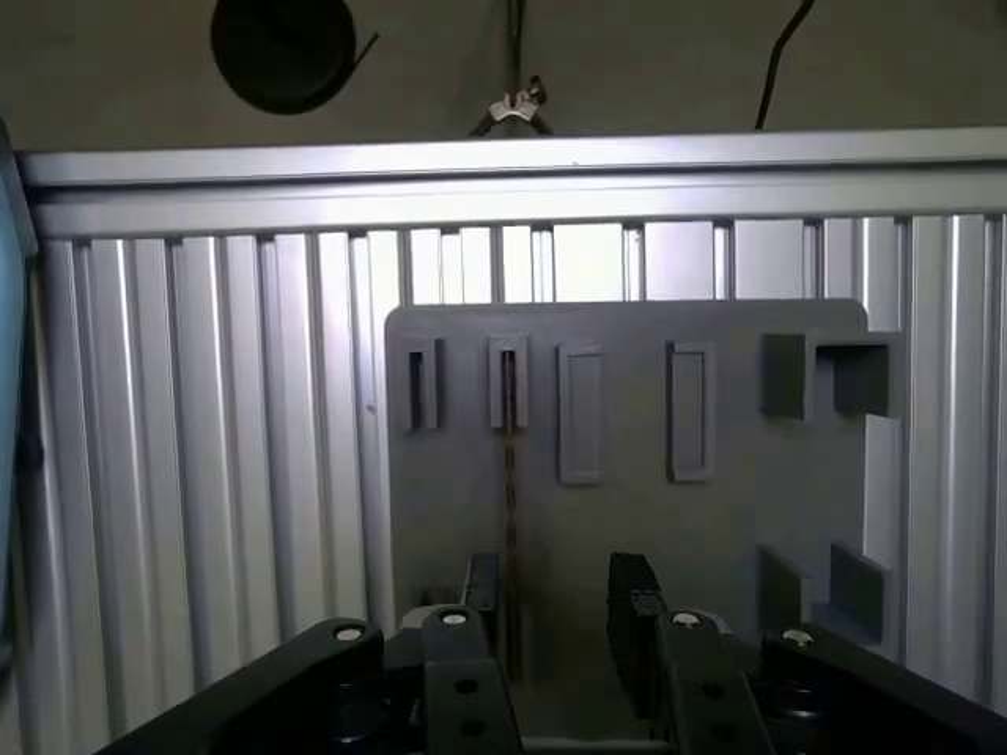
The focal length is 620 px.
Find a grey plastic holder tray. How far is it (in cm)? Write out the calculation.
Pixel: (689, 431)
Edges: (392, 524), (863, 514)
Span in pixels = √((863 - 392)² + (524 - 514)²) = 471 px
Physical span ≈ 20.5 cm
Depth = focal length · physical span / span in pixels = 620 · 20.5 / 471 = 27.0 cm
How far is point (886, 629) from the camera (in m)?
0.24
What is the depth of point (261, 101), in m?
1.02
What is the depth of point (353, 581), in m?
0.28
